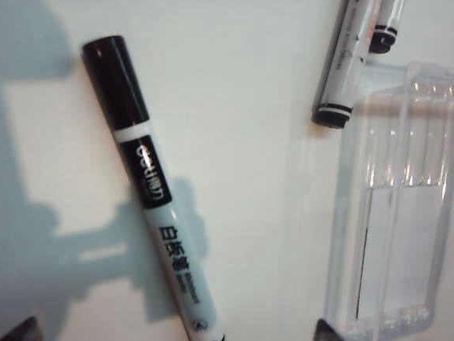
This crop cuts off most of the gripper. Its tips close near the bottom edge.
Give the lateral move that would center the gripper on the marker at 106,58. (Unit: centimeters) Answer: 2.9 left
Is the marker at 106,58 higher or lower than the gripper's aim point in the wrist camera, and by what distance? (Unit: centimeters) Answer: 5.8 up
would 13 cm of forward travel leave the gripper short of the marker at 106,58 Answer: no
